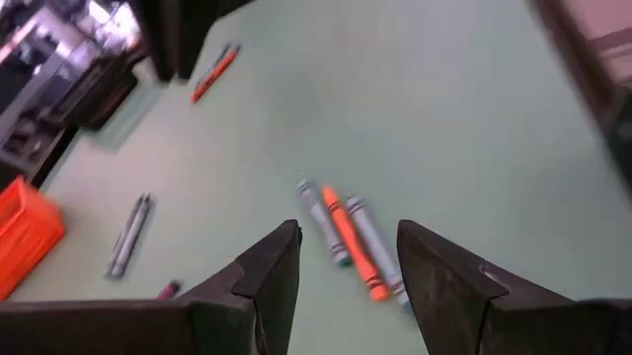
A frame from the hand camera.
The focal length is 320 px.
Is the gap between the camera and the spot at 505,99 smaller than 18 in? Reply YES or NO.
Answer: YES
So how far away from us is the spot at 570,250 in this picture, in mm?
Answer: 152 mm
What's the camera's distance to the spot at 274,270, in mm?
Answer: 70 mm
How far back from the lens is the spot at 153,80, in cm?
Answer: 56.3 cm
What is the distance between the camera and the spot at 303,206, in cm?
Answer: 24.8 cm
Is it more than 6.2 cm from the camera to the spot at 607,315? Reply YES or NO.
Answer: NO
